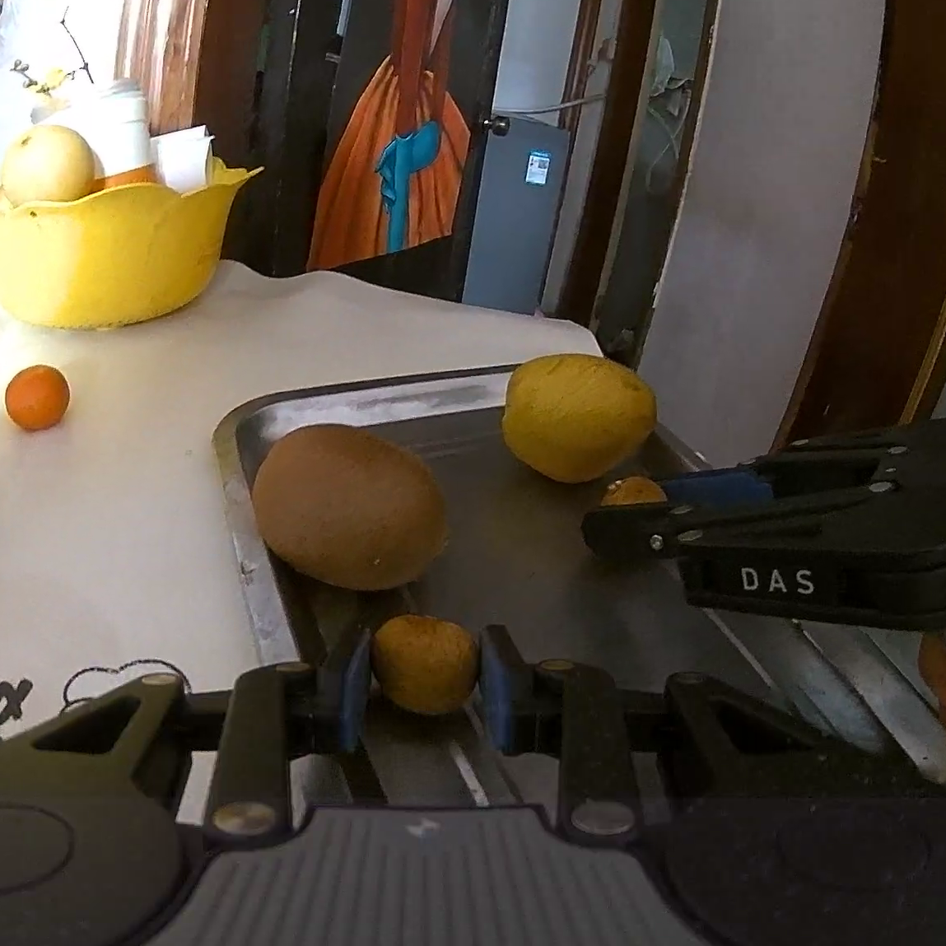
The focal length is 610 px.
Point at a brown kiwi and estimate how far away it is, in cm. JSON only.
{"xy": [347, 506], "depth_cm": 17.8}
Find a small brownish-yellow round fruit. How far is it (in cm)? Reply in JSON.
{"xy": [425, 659], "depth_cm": 14.6}
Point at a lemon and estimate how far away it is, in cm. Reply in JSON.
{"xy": [580, 414], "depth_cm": 23.4}
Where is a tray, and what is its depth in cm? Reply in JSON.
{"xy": [516, 566], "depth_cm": 21.8}
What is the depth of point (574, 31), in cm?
175.6
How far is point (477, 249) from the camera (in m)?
1.736
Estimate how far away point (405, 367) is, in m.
0.363
